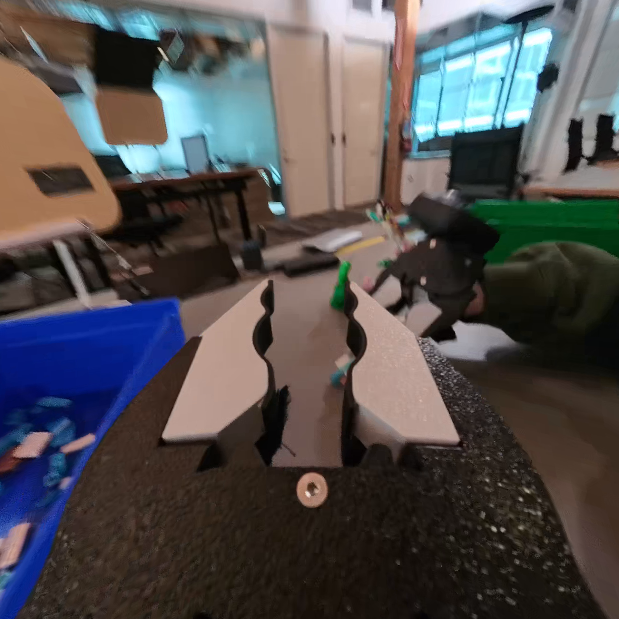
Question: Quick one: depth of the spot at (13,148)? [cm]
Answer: Its depth is about 34.9 cm.

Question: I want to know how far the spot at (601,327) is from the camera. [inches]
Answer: About 10.4 in.

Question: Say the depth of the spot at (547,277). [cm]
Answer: Estimated at 26.9 cm.

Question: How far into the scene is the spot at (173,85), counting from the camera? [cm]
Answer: Around 302.0 cm.

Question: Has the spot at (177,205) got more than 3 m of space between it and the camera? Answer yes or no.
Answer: yes

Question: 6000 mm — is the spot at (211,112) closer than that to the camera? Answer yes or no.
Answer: yes

